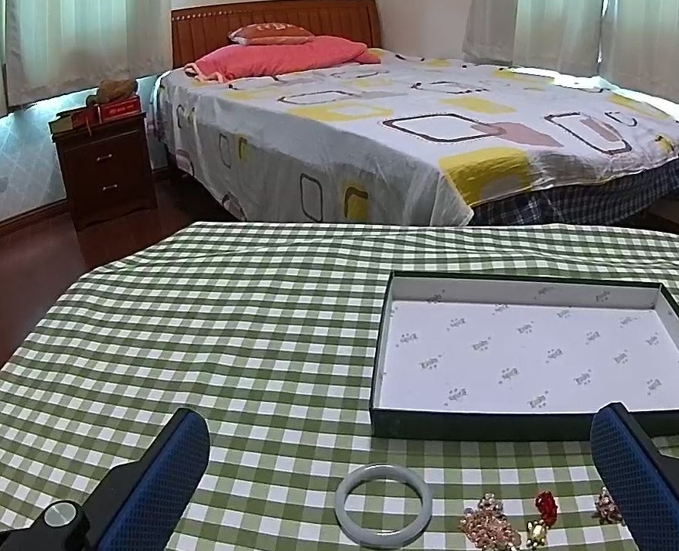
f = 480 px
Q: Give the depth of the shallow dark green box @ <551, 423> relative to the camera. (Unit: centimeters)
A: 32.9 cm.
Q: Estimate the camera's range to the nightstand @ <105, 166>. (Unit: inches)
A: 78.2 in.
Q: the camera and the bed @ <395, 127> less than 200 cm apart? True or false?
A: True.
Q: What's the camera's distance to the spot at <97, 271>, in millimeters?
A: 640 mm.
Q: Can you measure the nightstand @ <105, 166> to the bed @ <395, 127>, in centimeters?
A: 159.8 cm.
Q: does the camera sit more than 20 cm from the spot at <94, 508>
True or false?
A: False.
